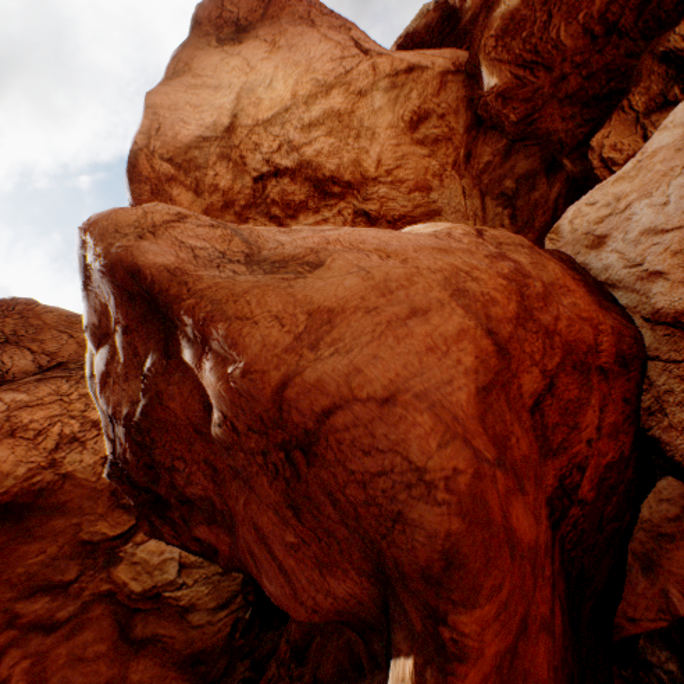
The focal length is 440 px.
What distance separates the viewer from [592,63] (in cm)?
1604

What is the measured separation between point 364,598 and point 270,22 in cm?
2528

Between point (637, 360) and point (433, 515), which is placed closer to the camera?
point (433, 515)

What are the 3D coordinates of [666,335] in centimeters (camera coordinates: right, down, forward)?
(606, -12, 833)

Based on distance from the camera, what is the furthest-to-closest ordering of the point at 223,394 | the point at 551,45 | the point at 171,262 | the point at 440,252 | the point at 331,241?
the point at 551,45
the point at 331,241
the point at 440,252
the point at 171,262
the point at 223,394

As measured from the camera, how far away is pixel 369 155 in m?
18.0

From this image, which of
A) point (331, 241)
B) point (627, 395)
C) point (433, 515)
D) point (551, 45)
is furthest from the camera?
point (551, 45)

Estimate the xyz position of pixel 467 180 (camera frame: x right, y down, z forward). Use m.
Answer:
(5.24, -6.78, 18.47)

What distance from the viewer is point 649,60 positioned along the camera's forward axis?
14.4 m

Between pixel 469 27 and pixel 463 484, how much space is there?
120 feet

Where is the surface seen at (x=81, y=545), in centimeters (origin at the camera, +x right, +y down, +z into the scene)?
(-707, 551, 1215)

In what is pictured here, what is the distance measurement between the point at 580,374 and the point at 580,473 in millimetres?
1422

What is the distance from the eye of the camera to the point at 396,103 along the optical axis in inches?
705

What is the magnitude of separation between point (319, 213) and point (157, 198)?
23.1 feet

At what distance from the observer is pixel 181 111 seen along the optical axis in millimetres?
18538

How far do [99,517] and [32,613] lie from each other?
2.80 meters

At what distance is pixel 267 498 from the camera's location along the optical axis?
4820mm

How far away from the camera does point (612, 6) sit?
49.2 feet

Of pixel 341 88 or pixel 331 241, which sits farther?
pixel 341 88

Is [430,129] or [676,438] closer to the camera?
[676,438]

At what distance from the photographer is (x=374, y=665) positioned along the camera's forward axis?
5748 mm

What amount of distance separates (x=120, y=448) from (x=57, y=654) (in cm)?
708

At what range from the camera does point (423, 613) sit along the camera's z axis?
12.2 feet
